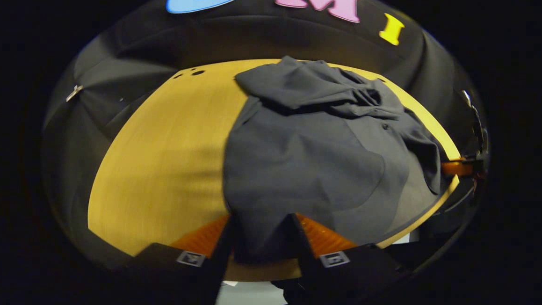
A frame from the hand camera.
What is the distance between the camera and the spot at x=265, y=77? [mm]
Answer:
313 millimeters
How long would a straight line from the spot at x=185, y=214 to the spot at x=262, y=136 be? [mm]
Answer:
152 millimeters
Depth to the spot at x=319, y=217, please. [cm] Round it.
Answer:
13 centimeters
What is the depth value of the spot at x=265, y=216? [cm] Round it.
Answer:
13 centimeters
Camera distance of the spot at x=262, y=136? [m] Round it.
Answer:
0.21 meters
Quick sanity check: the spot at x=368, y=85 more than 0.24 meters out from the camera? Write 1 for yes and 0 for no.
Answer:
1
